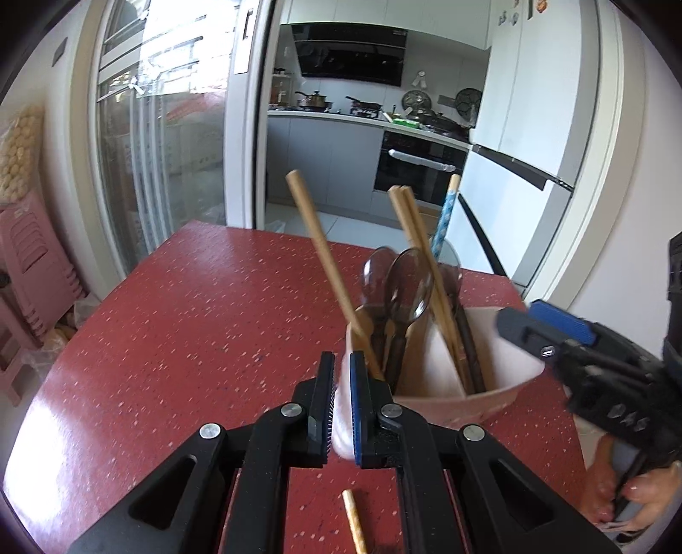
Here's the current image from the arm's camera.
The range from the camera to the surface at <287, 153> is 172.7 cm.
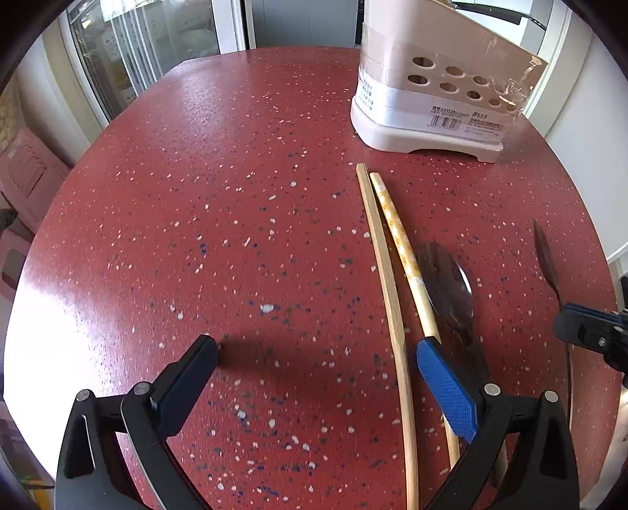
The range from the camera to the surface at <182, 190> is 15.5 cm.
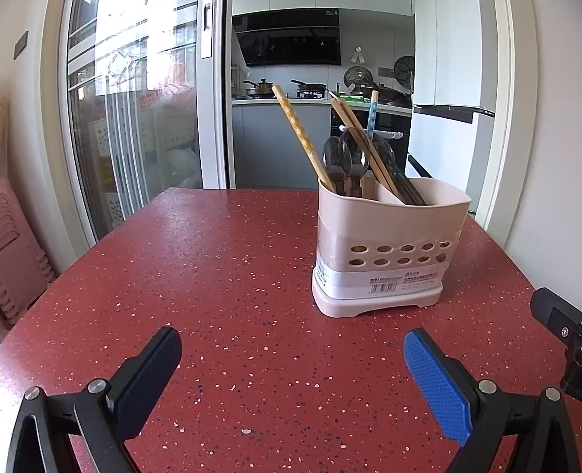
The range from the camera to the surface at <395, 423> is 15.8 cm.
